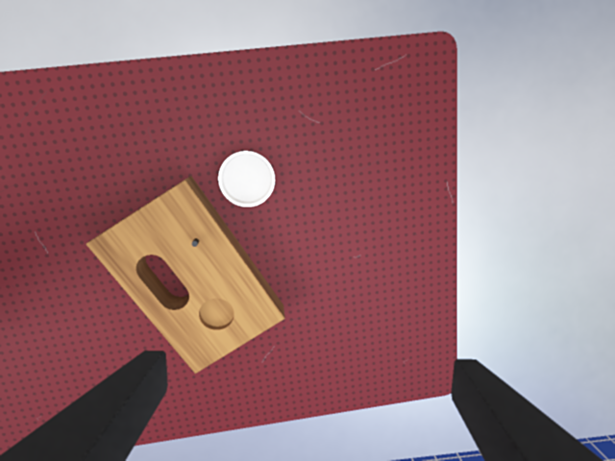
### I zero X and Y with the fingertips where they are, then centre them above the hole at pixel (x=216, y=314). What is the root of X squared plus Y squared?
12.1 cm

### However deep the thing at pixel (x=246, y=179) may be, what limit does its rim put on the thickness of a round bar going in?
4.6 cm

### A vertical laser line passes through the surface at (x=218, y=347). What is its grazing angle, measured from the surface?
90°

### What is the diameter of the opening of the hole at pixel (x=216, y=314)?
3.3 cm

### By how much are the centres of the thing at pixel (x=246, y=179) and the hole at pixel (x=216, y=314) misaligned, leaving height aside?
12.8 cm

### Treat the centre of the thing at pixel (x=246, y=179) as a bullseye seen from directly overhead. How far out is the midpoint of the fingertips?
3.3 cm

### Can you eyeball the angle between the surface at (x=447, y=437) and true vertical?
90°

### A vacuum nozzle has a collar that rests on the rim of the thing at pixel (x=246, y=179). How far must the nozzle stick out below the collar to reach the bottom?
0.8 cm

